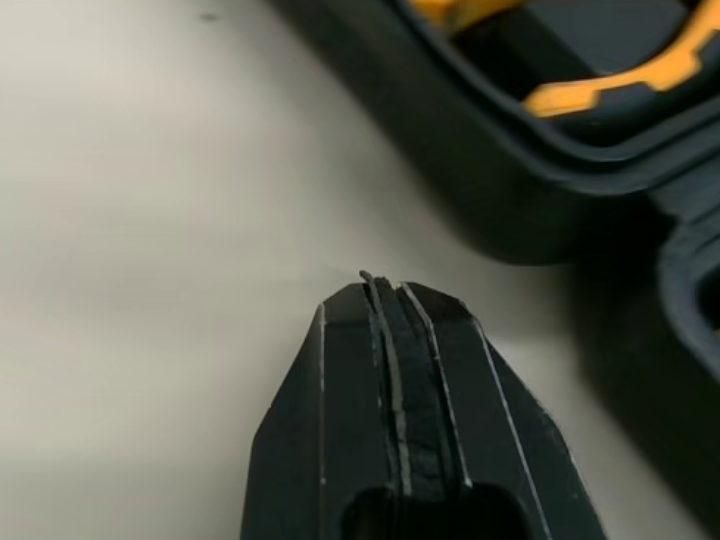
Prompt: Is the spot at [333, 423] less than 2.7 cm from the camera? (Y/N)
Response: N.

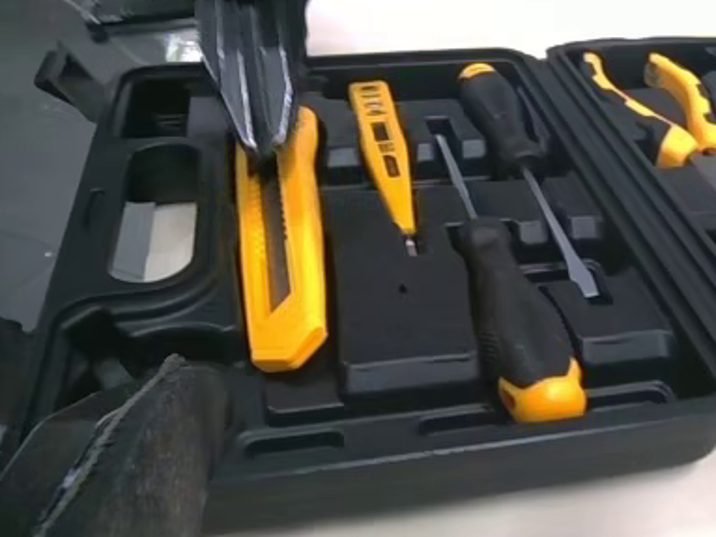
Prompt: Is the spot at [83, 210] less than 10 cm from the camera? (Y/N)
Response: N.

